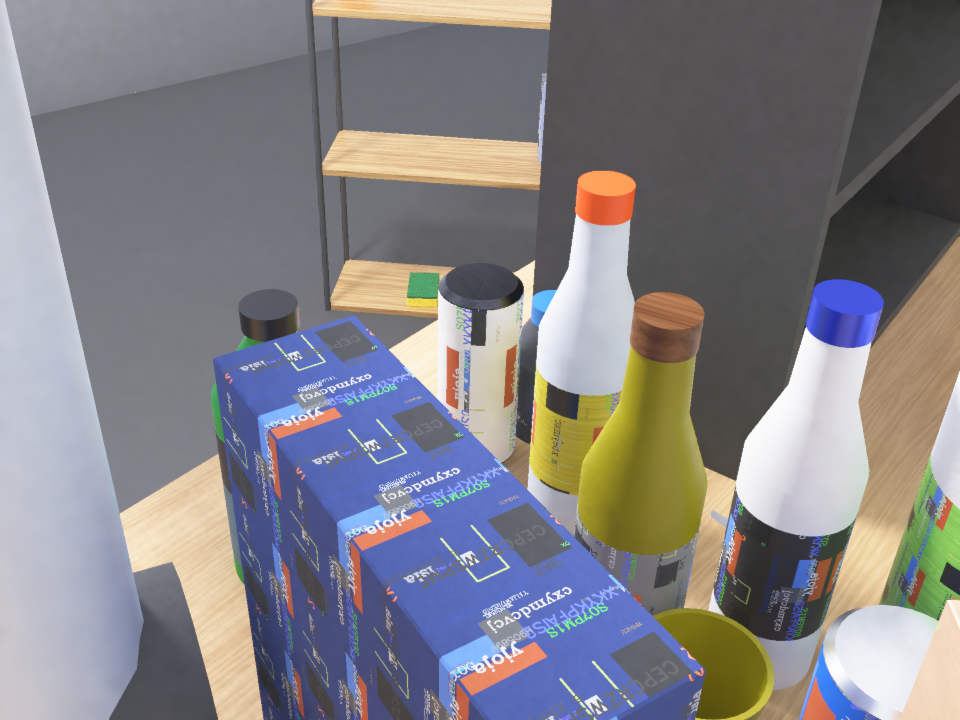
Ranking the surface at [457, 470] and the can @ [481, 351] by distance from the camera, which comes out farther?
the can @ [481, 351]
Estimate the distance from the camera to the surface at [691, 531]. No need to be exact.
51 cm
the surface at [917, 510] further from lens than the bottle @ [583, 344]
nope
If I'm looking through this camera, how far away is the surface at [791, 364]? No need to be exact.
66 cm
